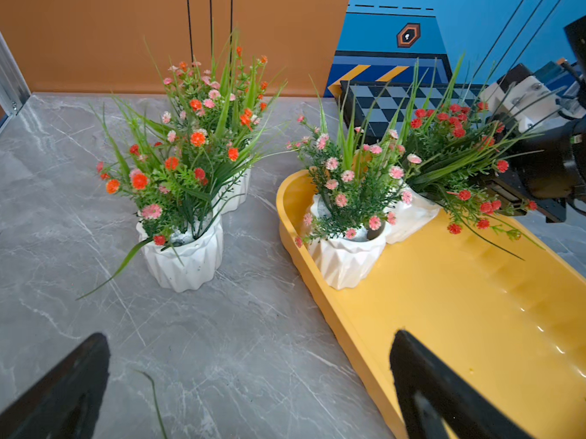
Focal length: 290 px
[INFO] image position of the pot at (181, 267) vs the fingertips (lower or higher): Higher.
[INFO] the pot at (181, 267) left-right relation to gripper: Left.
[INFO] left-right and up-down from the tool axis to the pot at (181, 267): Left by 6.9 centimeters; down by 10.9 centimeters.
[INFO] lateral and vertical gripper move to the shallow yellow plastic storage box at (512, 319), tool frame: Right by 29.6 centimeters; down by 19.0 centimeters.
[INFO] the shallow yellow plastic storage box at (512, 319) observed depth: 32.8 centimeters.
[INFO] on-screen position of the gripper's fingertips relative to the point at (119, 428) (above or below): Above.
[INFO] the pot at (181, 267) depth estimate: 28.4 centimeters.
